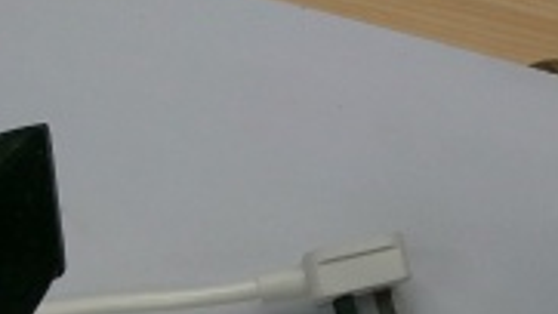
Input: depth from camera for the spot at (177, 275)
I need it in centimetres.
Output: 27.2 cm
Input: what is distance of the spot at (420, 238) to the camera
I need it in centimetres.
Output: 27.1 cm
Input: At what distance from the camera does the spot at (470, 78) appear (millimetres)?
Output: 329 mm
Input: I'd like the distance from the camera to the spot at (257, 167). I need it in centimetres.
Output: 30.5 cm
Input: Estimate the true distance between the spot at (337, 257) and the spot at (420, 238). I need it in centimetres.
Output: 5.7 cm
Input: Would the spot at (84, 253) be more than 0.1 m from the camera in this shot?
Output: yes
